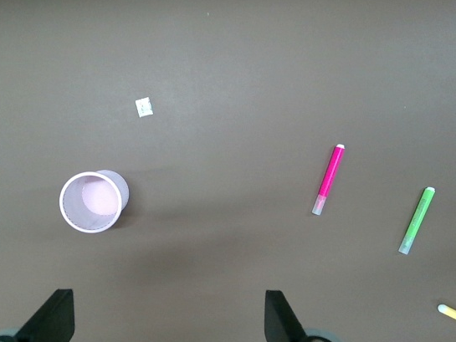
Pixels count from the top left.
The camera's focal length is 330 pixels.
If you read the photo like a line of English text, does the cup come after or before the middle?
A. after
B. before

B

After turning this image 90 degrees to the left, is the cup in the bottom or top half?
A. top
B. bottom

B

